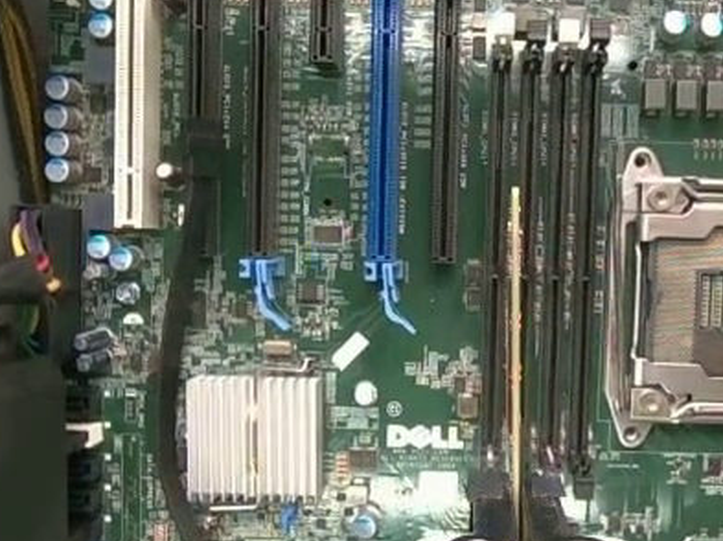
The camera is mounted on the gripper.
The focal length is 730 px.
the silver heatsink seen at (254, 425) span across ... 1.8 inches.
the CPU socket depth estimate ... 9.7 inches.
